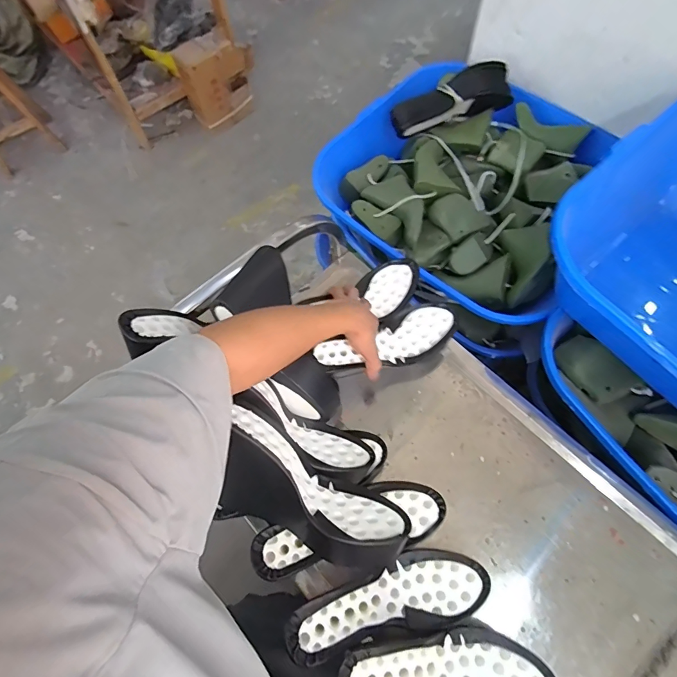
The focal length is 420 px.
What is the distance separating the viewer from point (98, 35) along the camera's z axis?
202.4 centimetres

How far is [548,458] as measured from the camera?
0.650 meters

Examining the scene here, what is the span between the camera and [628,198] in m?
0.723

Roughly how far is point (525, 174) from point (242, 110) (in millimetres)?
1603

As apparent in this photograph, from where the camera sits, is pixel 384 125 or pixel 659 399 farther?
pixel 384 125

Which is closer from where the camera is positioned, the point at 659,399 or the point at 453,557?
the point at 453,557

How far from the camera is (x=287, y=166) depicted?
1.814 meters

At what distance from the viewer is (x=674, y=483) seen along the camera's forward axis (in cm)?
67.4

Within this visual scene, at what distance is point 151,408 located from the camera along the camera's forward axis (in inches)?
11.57

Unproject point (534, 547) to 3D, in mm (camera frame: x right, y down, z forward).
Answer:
(277, 295, 598)

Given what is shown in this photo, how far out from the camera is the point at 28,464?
0.208 m

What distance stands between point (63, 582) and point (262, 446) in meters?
0.288

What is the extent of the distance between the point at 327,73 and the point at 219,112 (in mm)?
576

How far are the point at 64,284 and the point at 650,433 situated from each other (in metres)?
1.992

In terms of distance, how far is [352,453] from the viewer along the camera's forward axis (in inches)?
23.12

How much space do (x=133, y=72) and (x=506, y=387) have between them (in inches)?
83.21

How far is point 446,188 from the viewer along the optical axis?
0.887 m

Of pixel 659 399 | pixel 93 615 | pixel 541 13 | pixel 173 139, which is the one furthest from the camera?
pixel 173 139

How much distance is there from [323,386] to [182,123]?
2.018 metres

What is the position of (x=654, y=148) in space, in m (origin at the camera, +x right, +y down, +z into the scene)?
(0.518, -0.312, 0.693)

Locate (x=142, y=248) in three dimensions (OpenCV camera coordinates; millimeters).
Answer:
(-817, -373, 1764)

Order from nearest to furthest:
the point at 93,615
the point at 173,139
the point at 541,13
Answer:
the point at 93,615 → the point at 541,13 → the point at 173,139

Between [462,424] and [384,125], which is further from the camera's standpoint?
[384,125]
